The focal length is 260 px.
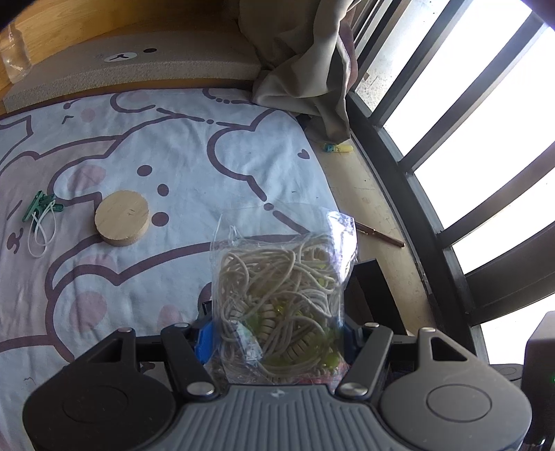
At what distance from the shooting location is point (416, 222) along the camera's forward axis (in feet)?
1.24

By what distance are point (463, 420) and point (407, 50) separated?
0.56 metres

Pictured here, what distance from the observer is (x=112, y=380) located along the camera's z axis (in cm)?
5.6

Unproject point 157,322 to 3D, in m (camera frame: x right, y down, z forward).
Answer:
(-0.117, 0.068, 0.229)

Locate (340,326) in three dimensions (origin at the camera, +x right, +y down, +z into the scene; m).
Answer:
(0.030, 0.034, 0.116)

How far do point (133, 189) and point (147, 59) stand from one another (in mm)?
275

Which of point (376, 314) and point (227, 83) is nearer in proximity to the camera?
point (376, 314)

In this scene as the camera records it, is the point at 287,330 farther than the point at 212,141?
No

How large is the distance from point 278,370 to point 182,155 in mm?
313

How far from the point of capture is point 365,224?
0.46 m

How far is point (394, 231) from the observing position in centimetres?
47.6

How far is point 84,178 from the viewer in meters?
0.26

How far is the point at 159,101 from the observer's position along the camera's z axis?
0.36 m

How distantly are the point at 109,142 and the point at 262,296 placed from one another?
349mm

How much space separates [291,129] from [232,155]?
0.15 metres

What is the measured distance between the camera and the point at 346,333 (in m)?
0.11

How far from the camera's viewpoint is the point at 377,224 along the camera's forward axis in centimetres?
46.9

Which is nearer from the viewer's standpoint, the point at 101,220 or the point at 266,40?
the point at 101,220

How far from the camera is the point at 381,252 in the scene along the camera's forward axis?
0.44m

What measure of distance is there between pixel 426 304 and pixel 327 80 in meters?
0.46

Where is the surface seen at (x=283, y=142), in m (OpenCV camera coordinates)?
(0.012, -0.184, 0.403)

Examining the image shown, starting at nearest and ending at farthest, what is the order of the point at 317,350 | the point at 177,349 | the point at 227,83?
the point at 177,349
the point at 317,350
the point at 227,83

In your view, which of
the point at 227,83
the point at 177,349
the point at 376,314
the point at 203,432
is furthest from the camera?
the point at 227,83
